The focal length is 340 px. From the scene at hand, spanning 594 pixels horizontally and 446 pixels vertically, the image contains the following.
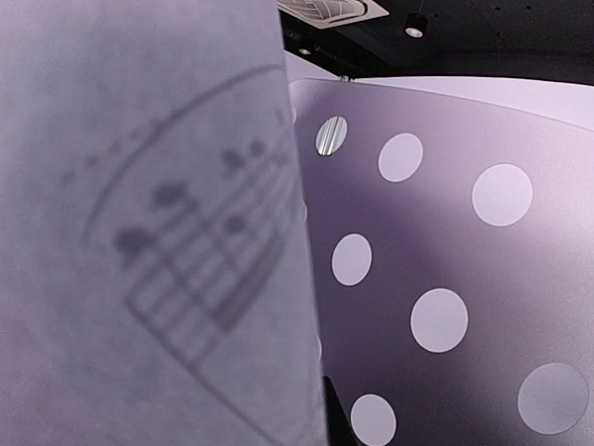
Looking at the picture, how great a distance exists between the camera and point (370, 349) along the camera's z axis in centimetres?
11.1

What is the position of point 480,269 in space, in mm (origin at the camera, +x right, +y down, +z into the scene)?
(55, 14, 90)

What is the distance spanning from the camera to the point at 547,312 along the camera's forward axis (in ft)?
0.24

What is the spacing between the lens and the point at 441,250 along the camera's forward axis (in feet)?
0.33

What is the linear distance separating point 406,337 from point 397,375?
0.01m

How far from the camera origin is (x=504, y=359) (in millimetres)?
79

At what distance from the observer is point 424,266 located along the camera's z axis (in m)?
0.10

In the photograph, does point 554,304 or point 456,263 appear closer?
point 554,304

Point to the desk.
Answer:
[462,230]

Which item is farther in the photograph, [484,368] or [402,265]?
[402,265]

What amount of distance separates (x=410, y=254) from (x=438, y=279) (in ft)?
0.04

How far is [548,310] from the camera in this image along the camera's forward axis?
0.07 m

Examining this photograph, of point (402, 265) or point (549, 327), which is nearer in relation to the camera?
point (549, 327)

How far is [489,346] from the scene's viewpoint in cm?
8.3

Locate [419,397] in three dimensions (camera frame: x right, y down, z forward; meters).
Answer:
(0.039, 0.056, 0.094)

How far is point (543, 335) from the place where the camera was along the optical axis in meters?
0.07

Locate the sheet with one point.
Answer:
(136, 230)
